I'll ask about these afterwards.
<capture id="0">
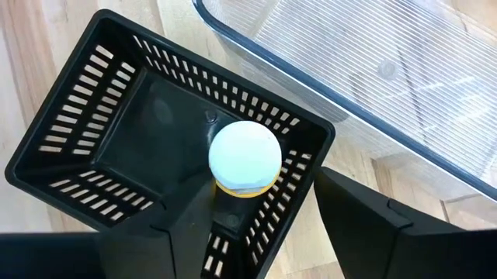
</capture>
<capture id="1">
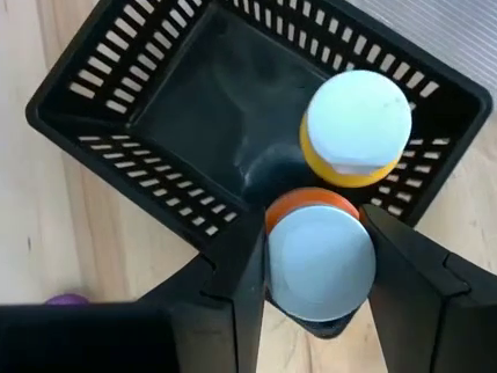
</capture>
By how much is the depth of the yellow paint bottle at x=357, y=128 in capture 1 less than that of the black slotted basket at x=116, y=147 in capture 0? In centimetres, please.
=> 9.9
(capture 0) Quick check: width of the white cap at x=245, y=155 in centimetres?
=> 2.8
